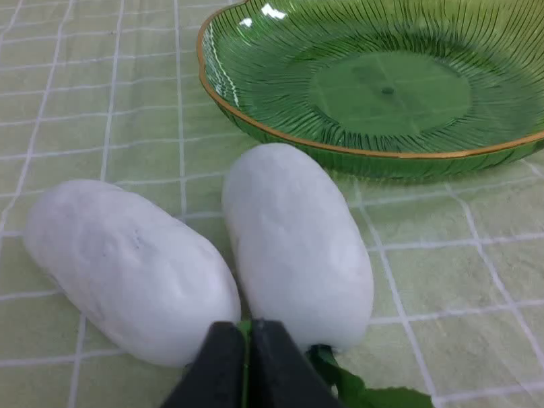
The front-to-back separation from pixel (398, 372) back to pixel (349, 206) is 7.6 cm.
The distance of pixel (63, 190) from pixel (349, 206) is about 14.7 cm.
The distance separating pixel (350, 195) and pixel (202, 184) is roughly 8.4 cm.
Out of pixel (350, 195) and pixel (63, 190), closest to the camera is pixel (63, 190).
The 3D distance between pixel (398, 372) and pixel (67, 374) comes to 13.8 cm.
